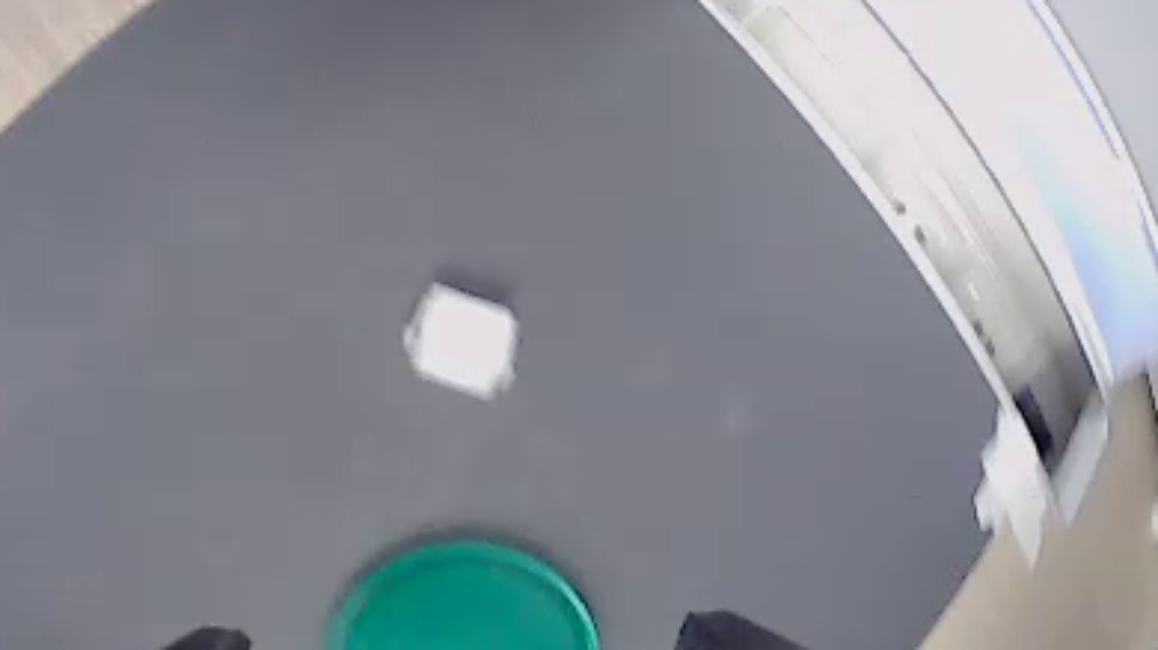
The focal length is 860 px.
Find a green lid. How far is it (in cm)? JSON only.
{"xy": [464, 642], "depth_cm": 22.8}
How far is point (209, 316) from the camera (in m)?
0.241
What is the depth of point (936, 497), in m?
0.277
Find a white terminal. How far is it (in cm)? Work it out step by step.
Location: (464, 336)
Edge pixels: (411, 323), (511, 359)
Span in the image = sqrt((511 - 411)^2 + (359 - 323)^2) = 106 px
Actual span: about 3.1 cm
Distance = focal length * actual span / span in the image = 860 * 3.1 / 106 = 25.2 cm
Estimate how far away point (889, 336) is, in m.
0.289
